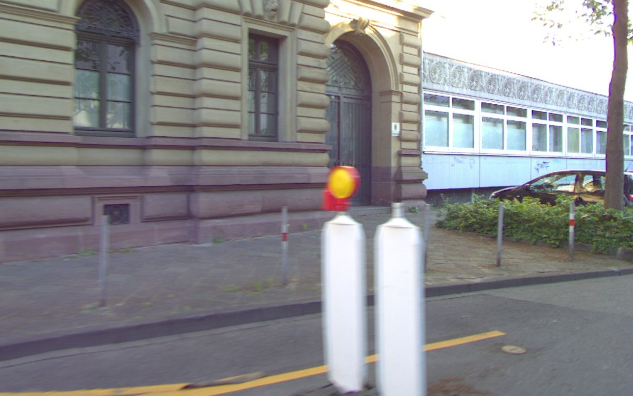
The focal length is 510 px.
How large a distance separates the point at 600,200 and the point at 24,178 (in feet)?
33.4

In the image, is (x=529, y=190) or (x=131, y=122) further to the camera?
(x=529, y=190)

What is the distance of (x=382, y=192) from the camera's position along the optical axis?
15.0 m

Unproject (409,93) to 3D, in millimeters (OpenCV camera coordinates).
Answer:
(2646, -2896, 14900)

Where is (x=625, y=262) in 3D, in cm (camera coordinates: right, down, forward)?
(498, 99, 883)

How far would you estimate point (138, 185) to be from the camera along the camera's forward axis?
859 centimetres

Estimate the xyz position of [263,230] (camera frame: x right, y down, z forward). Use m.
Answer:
(-1.03, 0.60, 9.91)

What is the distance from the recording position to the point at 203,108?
30.3ft

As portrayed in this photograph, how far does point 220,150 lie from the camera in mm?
9478

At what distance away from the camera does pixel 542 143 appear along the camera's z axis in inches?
878

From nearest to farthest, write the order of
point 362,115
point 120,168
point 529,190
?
point 120,168
point 529,190
point 362,115

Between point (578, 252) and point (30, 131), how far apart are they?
9.28 metres

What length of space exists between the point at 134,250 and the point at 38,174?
187 centimetres

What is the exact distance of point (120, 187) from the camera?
8.37 metres

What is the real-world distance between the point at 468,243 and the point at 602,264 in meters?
2.12

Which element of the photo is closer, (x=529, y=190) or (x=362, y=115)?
(x=529, y=190)

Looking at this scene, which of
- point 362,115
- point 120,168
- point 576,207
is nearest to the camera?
point 120,168

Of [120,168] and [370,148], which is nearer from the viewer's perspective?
[120,168]

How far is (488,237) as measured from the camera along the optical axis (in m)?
10.7

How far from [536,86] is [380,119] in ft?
30.8

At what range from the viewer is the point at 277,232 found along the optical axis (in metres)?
10.2

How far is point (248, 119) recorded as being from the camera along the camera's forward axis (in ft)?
33.0

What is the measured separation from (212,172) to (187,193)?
60 cm
